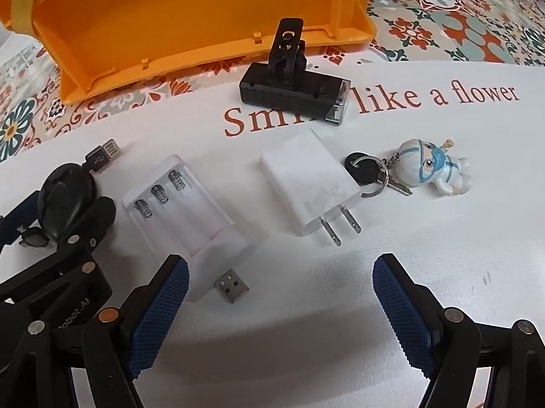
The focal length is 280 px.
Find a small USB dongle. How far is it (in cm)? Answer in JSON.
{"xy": [231, 285], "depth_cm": 13.8}
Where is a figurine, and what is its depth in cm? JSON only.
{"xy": [430, 166], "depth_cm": 14.0}
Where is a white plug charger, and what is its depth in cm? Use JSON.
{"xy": [312, 184], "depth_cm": 14.0}
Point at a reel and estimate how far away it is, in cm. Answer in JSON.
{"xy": [65, 198], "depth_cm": 14.3}
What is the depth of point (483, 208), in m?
0.150
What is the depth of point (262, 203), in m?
0.161
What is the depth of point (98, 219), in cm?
14.1
